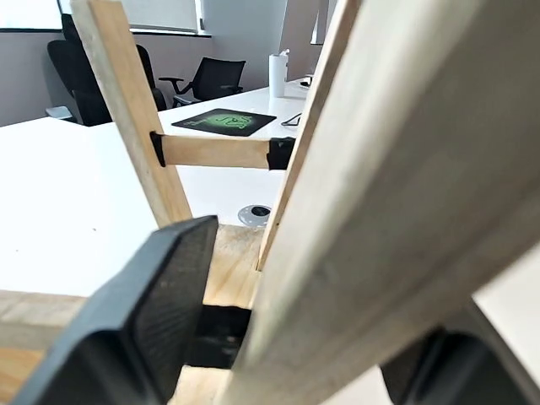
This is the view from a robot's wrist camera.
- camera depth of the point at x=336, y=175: 4.3 centimeters.
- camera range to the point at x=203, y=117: 68.8 centimeters.
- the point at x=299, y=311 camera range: 5.6 centimeters.
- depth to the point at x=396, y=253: 4.5 centimeters.
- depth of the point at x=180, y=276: 6.9 centimeters.
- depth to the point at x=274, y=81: 92.6 centimeters.
